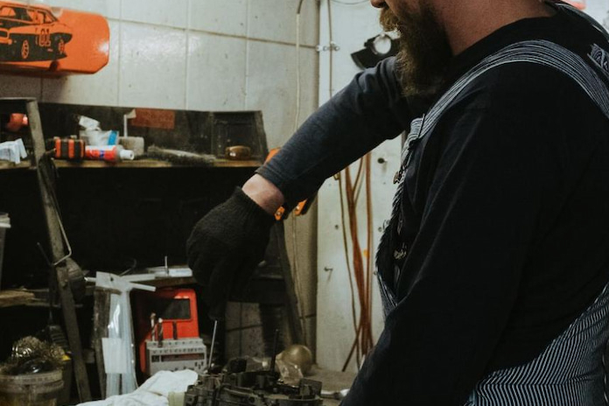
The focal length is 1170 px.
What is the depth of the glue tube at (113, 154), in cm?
318.8
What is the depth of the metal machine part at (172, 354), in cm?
332.6
